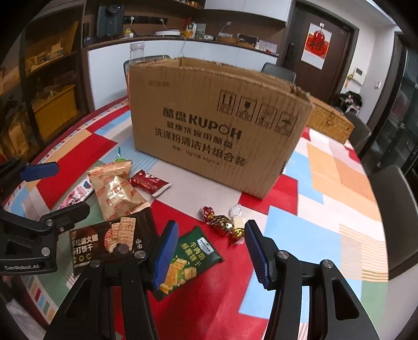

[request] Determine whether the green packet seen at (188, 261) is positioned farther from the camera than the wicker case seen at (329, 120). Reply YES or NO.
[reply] NO.
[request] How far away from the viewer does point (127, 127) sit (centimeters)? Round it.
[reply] Somewhere near 31 centimetres.
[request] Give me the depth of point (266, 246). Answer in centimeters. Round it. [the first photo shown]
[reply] Somewhere near 8 centimetres.
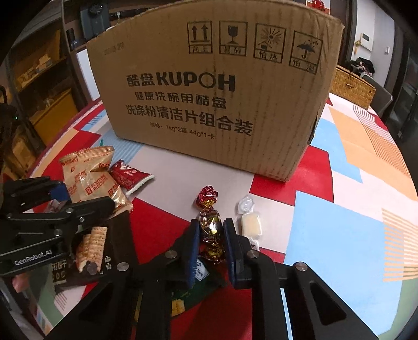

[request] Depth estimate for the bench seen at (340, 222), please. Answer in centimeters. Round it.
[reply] 12 centimetres, roughly.
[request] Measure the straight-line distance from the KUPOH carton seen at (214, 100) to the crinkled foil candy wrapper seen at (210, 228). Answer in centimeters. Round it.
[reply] 9 centimetres or so.
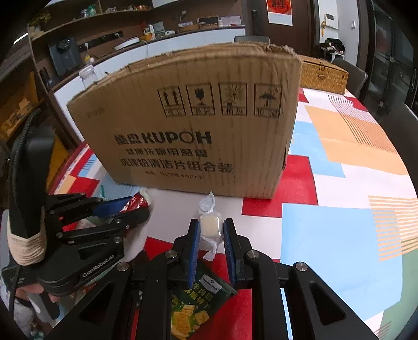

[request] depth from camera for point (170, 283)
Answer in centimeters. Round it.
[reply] 6 centimetres from the camera.
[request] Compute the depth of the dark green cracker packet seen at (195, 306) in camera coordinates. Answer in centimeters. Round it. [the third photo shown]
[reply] I'd estimate 11 centimetres.
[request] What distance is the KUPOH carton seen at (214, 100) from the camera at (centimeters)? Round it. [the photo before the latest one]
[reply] The KUPOH carton seen at (214, 100) sits about 11 centimetres away.
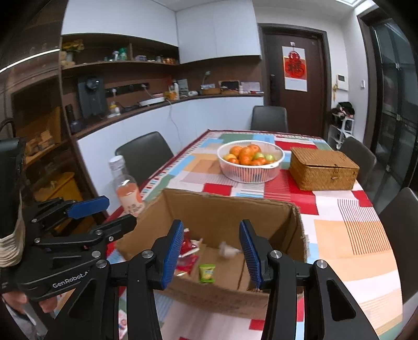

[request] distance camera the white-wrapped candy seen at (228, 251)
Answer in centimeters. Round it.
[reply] It's roughly 30 centimetres from the lens.
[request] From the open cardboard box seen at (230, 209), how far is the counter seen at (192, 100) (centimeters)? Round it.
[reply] They're about 194 centimetres apart.
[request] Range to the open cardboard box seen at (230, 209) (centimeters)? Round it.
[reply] About 26 centimetres from the camera.
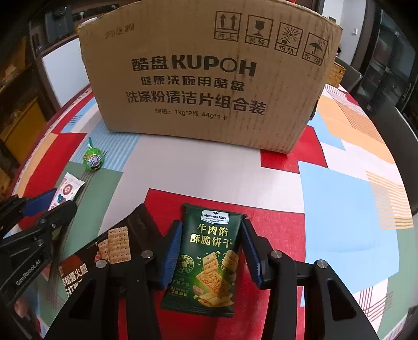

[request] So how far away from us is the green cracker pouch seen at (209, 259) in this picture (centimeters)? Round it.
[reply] About 10 centimetres.
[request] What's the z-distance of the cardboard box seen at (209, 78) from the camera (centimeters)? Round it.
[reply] I'd say 11 centimetres.
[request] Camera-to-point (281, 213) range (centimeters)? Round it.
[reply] 14 centimetres.
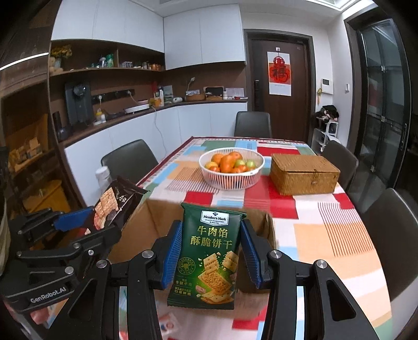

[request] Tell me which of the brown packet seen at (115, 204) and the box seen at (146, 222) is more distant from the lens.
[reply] The box is the more distant one.
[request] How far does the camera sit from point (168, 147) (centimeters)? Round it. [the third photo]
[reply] It's roughly 14 centimetres from the lens.
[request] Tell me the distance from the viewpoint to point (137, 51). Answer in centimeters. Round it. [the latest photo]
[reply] About 123 centimetres.
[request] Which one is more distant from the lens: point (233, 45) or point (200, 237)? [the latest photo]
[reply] It would be point (233, 45).
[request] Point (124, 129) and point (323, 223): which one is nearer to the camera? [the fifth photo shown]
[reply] Point (323, 223), by the look of it.
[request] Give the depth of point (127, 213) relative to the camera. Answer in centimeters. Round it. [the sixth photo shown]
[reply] Estimated at 14 centimetres.
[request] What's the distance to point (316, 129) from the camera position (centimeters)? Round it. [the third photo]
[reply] Approximately 25 centimetres.
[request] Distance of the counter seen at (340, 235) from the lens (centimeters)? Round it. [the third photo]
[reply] Looks like 14 centimetres.
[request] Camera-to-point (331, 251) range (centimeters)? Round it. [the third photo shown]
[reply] Looks like 13 centimetres.
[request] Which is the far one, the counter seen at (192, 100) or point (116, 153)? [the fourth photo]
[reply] The counter seen at (192, 100) lies farther out.
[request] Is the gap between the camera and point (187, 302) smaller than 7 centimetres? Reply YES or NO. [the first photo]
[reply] NO.
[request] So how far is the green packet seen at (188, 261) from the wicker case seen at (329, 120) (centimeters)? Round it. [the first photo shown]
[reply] approx 60 centimetres
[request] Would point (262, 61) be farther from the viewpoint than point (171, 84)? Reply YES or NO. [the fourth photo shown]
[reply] NO.
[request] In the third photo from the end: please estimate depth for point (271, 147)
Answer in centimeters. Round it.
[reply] Somewhere near 64 centimetres.
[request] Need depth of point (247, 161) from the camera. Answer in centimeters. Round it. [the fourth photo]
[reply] It's roughly 52 centimetres from the lens.
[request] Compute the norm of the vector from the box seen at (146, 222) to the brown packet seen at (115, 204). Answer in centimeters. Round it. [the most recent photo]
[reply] My estimate is 17 centimetres.
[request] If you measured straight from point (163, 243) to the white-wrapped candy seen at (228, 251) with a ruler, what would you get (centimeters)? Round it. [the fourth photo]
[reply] Just about 24 centimetres.
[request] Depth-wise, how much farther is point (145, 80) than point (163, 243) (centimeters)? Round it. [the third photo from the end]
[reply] Estimated 146 centimetres.
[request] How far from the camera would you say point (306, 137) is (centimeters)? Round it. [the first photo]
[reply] Around 41 centimetres.
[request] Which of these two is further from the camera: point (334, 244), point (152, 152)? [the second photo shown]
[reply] It would be point (152, 152).
